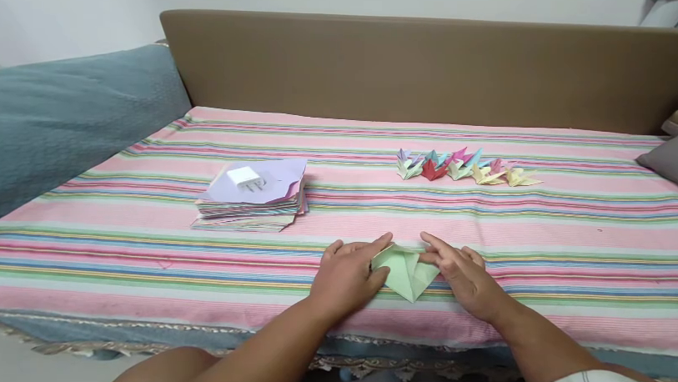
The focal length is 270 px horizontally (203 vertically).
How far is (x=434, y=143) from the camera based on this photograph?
591 millimetres

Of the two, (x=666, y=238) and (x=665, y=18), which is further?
(x=665, y=18)

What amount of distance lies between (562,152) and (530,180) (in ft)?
0.883

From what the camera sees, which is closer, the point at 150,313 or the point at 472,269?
the point at 472,269

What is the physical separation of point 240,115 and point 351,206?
1.922 feet

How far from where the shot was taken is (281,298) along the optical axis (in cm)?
37.1

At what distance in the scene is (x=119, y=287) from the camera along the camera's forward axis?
1.372ft

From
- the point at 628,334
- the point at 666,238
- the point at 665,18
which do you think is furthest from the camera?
the point at 665,18

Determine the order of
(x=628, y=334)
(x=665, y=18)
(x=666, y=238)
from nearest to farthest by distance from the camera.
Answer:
(x=628, y=334) < (x=666, y=238) < (x=665, y=18)

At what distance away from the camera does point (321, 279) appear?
34.6cm

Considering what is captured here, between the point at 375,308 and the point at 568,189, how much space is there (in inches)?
18.79

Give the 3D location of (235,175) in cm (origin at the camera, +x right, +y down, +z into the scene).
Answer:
(-16.1, -3.8, 45.7)

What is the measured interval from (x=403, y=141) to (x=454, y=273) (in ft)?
1.313

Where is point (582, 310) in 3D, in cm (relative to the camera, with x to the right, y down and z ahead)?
(30.0, 19.5, 30.8)

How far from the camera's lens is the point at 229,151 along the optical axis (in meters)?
0.657

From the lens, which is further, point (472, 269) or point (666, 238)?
point (666, 238)

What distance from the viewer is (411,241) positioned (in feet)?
1.325

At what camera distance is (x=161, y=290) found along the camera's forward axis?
40.4 cm

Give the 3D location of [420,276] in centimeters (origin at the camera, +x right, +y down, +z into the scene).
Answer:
(10.9, 14.8, 35.6)

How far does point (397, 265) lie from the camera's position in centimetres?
38.0

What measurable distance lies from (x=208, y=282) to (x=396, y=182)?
0.366m

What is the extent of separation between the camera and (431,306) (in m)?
0.347

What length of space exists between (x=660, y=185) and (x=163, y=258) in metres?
0.939
